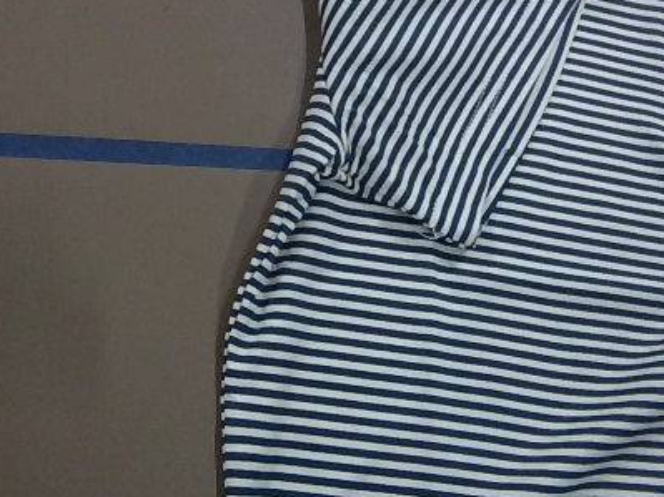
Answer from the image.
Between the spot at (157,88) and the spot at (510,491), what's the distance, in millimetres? 220 millimetres
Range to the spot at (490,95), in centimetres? 35.6 centimetres
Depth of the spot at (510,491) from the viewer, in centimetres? 32.0 centimetres
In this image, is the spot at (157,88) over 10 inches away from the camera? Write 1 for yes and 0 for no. 1
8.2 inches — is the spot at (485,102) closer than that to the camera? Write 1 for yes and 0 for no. 0
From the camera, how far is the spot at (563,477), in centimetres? 32.8 centimetres
